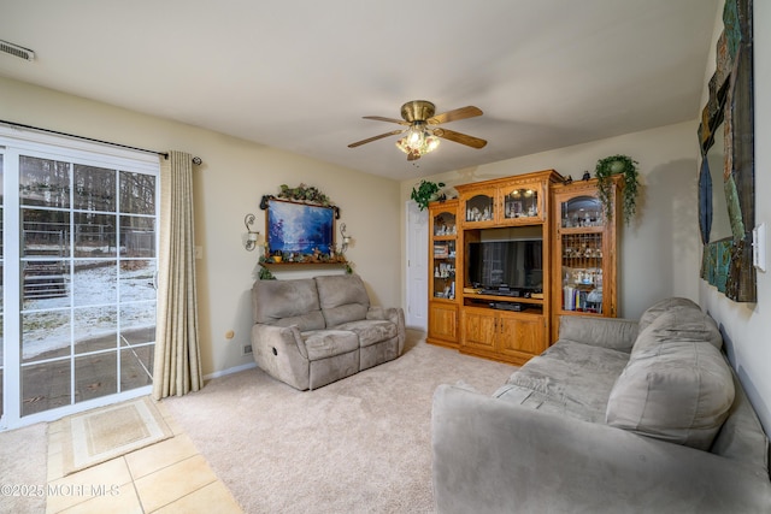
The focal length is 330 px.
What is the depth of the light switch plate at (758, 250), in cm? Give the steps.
Edge pixels: (759, 223), (759, 271)
Actual size ≈ 15.0 cm
Apparent size = 271 − 223 = 48 px
Distance from the camera = focal length × actual size ÷ apparent size = 330 × 15.0 ÷ 48 = 103.1 cm
